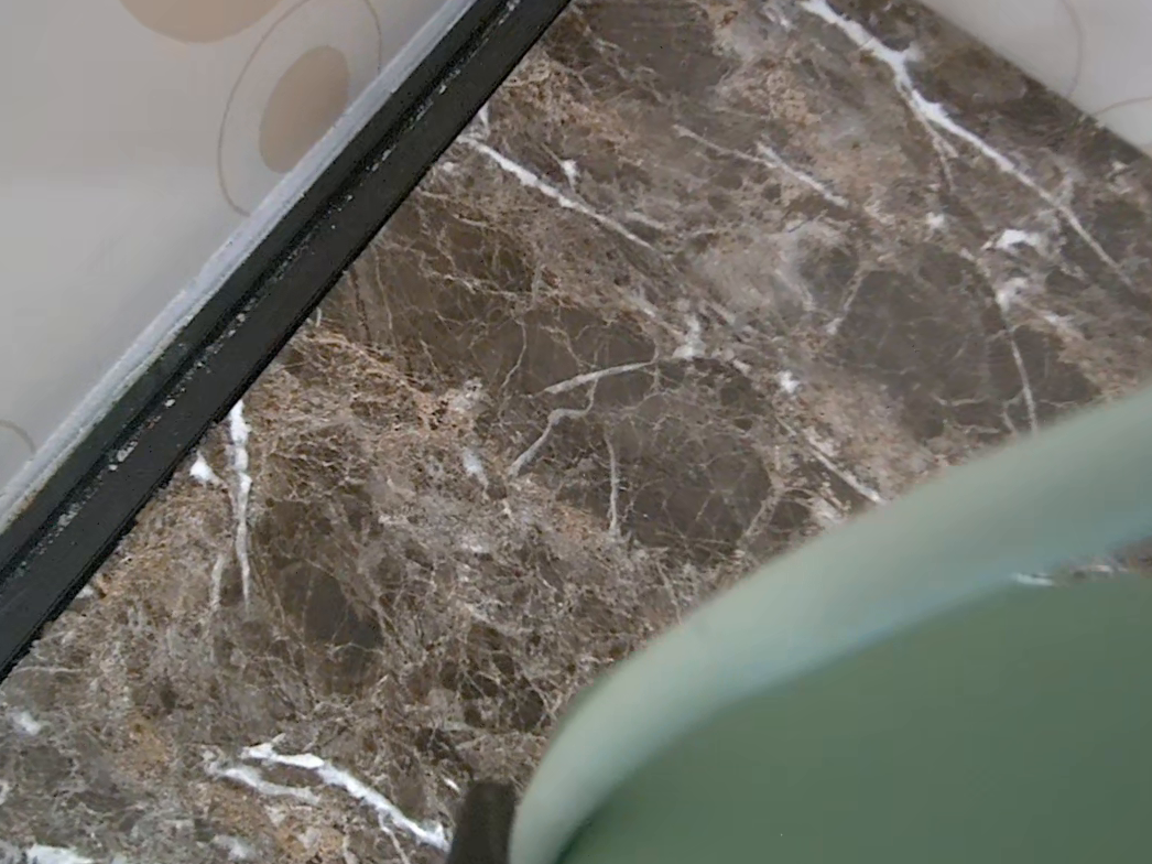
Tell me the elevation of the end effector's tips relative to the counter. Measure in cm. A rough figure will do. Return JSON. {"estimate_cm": 18}
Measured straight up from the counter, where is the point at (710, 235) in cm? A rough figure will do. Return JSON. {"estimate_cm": 0}
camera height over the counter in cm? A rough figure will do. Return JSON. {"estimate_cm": 28}
